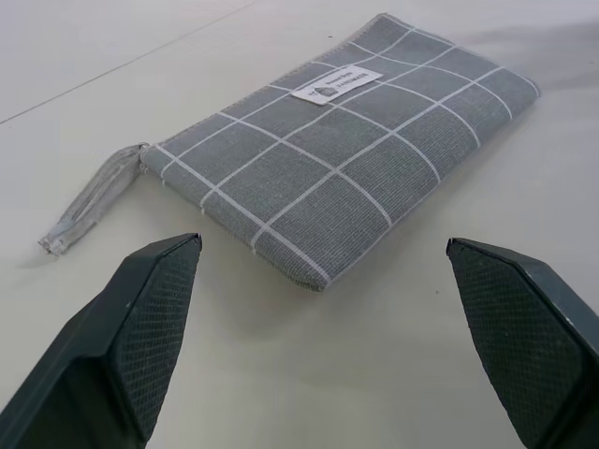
Distance of the spot at (349, 272) from the lens? (Unit: inches) A rough figure will do. Tell me briefly.

6 inches or so.

Calculate the distance from the spot at (122, 63) to the spot at (387, 129). (Unit: inches) A rough figure will do. Tell me briefly.

9 inches or so.

which is nearer, the spot at (152, 298) or the spot at (471, 168)
Answer in a sentence.

The spot at (152, 298) is closer to the camera.

Work out whether the spot at (535, 362) or the spot at (512, 146) is the more distant one. Answer in a sentence.

The spot at (512, 146) is the more distant one.

Which of the spot at (387, 129) and the spot at (122, 63) is at the front, depth-wise? Answer in a sentence.

The spot at (387, 129) is closer to the camera.

what is distance between the spot at (512, 146) and the spot at (152, 298)
(Unit: inches) A rough figure will do. Tell me briefly.

approx 7 inches

how far away is the spot at (535, 362) from the spot at (471, 168)
(Unit: inches) A rough figure will do. Tell me briefly.

Around 5 inches.

